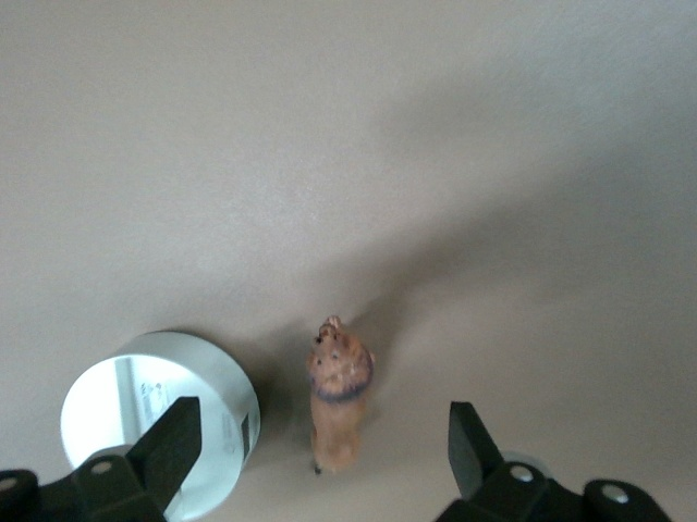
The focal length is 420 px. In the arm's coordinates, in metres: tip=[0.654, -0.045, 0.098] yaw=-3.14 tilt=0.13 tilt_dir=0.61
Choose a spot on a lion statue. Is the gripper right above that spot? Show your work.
Lion statue: at (339, 396)
Where the gripper would land: (337, 387)
Gap right in the picture ≈ 0.000 m
Gap up in the picture ≈ -0.005 m
Picture right, in the arm's axes = (cos(yaw), sin(yaw)) = (cos(-3.14), sin(-3.14)) = (-1.000, -0.002)
Picture up, in the arm's axes = (-sin(yaw), cos(yaw)) = (0.002, -1.000)
Move = gap right * picture right + gap up * picture up = 0.000 * (-1.000, -0.002) + (-0.005) * (0.002, -1.000) = (0.000, 0.005) m
Goal = tip + move = (0.654, -0.045) + (0.000, 0.005) = (0.654, -0.040) m
Length of the move = sqrt(0.000^2 + 0.005^2) = 0.005 m
Lined up (within 0.02 m)? 0.005 < 0.02, so yes
